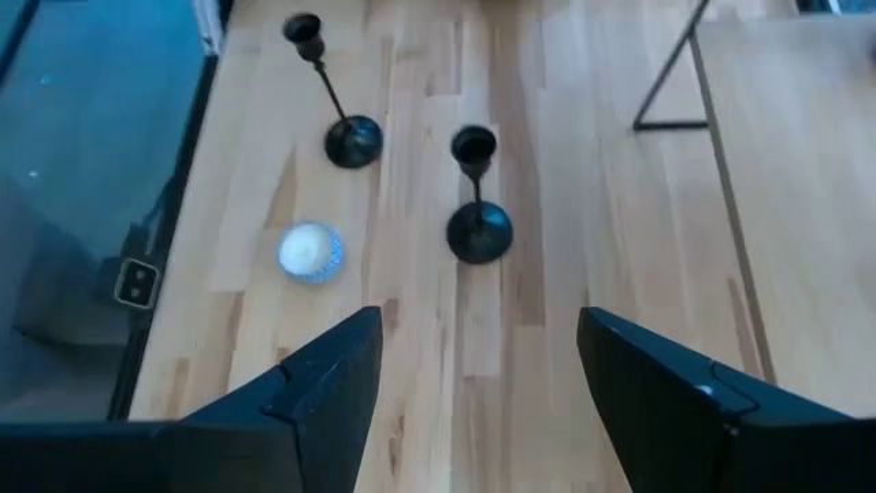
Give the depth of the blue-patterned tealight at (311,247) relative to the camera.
Maybe 44.5 centimetres.

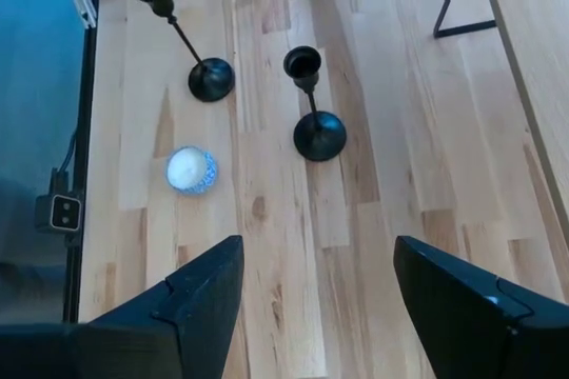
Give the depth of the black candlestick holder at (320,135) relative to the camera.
Maybe 43.4 centimetres.

